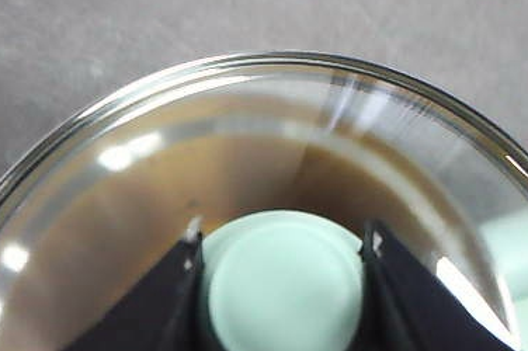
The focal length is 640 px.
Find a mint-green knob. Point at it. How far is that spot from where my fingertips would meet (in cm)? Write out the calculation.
Where the fingertips would meet: pixel (289, 247), depth ~ 12.3 cm
Mint-green knob: pixel (281, 303), depth ~ 10.2 cm
Forward = object depth - fingertip depth = 10.2 - 12.3 = -2.1 cm
Right of the fingertips ~ -0.1 cm
Down from the fingertips ~ 0.4 cm
Distance = sqrt(forward**2 + right**2 + down**2) = sqrt((-2.1)**2 + (-0.1)**2 + 0.4**2) = 2.1 cm
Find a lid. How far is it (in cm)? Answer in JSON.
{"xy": [219, 139], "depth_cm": 17.2}
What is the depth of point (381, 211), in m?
0.17
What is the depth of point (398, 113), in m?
0.18
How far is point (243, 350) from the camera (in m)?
0.10
